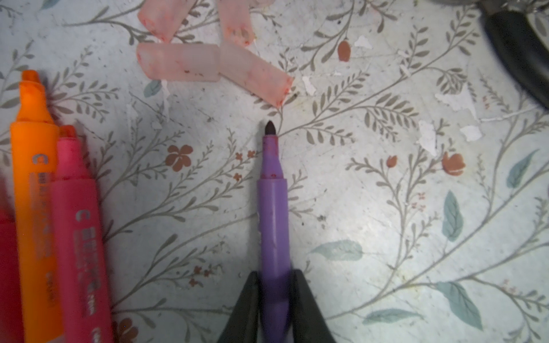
How far off is the pen caps at (213, 64) from the surface at (195, 117)? -> roughly 1.0 in
The surface at (308, 259) closer than 8 in to the lens? Reply YES or NO. -> YES
Tell me the distance from the viewpoint to the pen caps at (213, 64). -> I'd estimate 3.6 in.
Find the distance between the surface at (243, 238) and the surface at (447, 323). -> Straight line: 4.3 in.
From where this photo was taken, how far away is the surface at (243, 238)? -> Depth: 3.8 in.
The surface at (195, 117) vs the surface at (277, 262): is the first one farther from the camera? Reply YES or NO. -> YES
How far is the surface at (447, 323) from where the picture was taken? -> About 3.8 in.
Can you tell how far the surface at (144, 210) is from the camera? -> Depth: 3.8 in.
